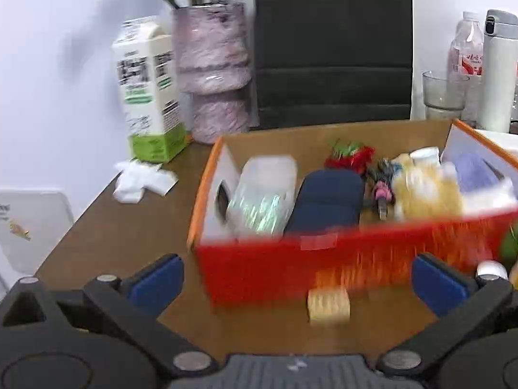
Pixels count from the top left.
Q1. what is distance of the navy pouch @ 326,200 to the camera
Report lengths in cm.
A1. 35.8

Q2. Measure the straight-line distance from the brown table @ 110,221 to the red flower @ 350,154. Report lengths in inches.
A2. 12.1

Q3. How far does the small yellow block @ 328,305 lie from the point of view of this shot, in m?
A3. 0.263

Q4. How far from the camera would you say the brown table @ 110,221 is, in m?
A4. 0.400

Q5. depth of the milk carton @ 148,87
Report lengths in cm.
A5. 49.5

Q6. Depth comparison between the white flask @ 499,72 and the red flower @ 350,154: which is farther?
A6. white flask

